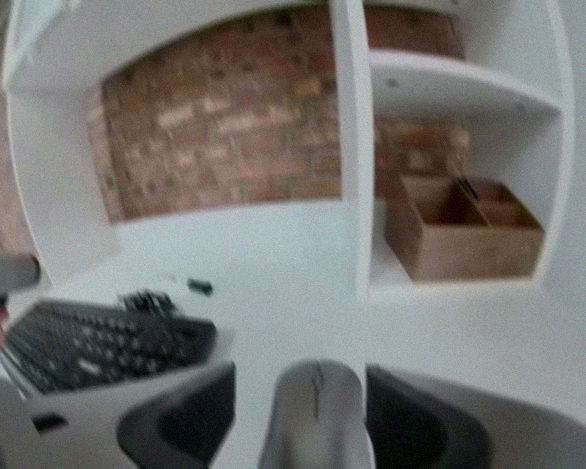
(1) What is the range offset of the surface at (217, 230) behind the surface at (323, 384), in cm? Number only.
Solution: 37.7
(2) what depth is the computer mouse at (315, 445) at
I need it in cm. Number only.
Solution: 7.9
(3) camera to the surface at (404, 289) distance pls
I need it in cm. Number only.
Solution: 22.8
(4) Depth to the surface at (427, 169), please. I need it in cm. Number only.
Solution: 45.4
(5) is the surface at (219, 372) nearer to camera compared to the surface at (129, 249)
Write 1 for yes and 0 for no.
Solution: 1
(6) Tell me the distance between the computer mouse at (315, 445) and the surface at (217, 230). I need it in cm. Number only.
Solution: 48.1
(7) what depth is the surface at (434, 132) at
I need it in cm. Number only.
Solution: 42.6
